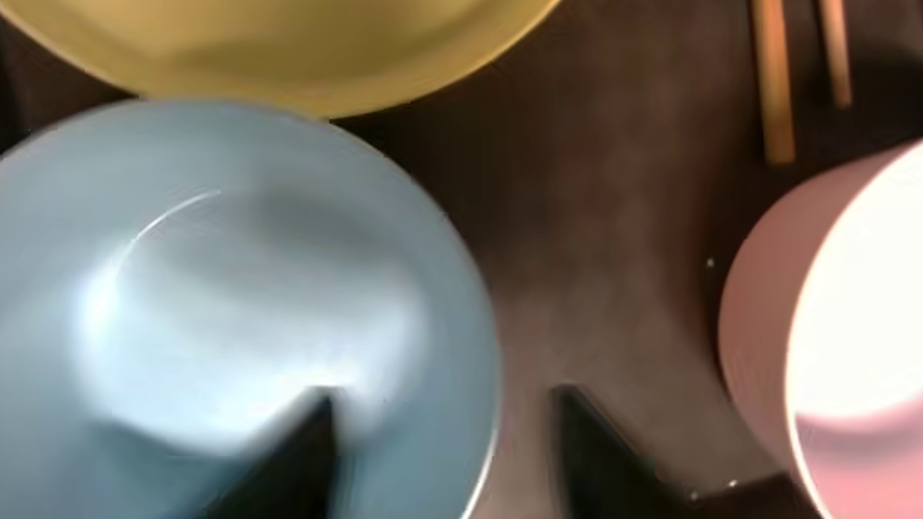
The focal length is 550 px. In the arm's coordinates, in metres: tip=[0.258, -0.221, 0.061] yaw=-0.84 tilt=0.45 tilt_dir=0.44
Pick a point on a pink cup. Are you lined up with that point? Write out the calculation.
Pink cup: at (872, 304)
Where the gripper would land: (412, 344)
Offset right in the image ≈ 0.146 m
Offset up in the image ≈ 0.007 m
Image right, in the arm's axes = (cos(yaw), sin(yaw)) = (cos(-0.84), sin(-0.84)) = (0.667, -0.745)
Image up, in the arm's axes = (-sin(yaw), cos(yaw)) = (0.745, 0.667)
Move = offset right × image right + offset up × image up = 0.146 × (0.667, -0.745) + 0.007 × (0.745, 0.667) = (0.103, -0.104) m
New position = tip + move = (0.258, -0.221) + (0.103, -0.104) = (0.361, -0.325) m
Length of the move = √(0.103² + (-0.104)²) = 0.146 m
Lined up (within 0.02 m)? 0.146 ≥ 0.02, so no
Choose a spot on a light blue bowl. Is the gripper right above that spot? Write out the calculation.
Light blue bowl: at (199, 304)
Where the gripper would land: (412, 344)
Offset right in the image ≈ -0.056 m
Offset up in the image ≈ 0.009 m
Image right, in the arm's axes = (cos(yaw), sin(yaw)) = (cos(-0.84), sin(-0.84)) = (0.667, -0.745)
Image up, in the arm's axes = (-sin(yaw), cos(yaw)) = (0.745, 0.667)
Move = offset right × image right + offset up × image up = -0.056 × (0.667, -0.745) + 0.009 × (0.745, 0.667) = (-0.031, 0.048) m
New position = tip + move = (0.258, -0.221) + (-0.031, 0.048) = (0.227, -0.173) m
Length of the move = √((-0.031)² + 0.048²) = 0.057 m
Lined up (within 0.02 m)? 0.057 ≥ 0.02, so no
